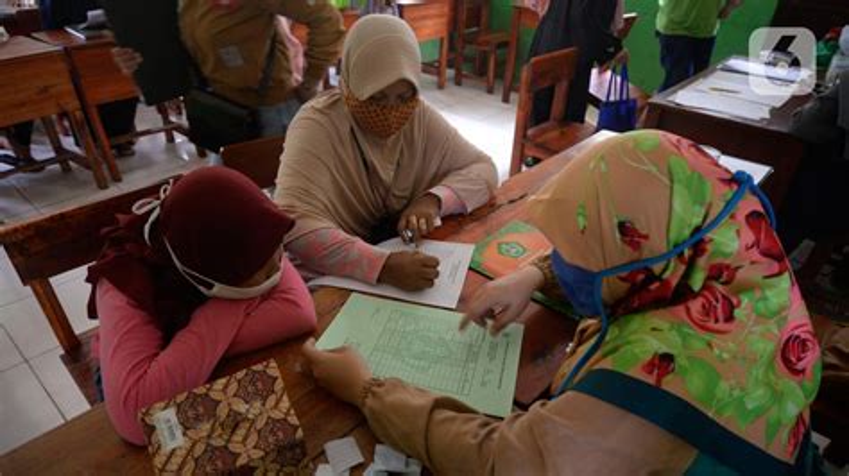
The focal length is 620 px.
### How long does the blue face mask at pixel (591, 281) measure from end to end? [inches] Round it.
approximately 14 in

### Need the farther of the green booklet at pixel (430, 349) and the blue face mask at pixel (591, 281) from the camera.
the green booklet

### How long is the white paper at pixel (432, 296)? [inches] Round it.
approximately 11 in

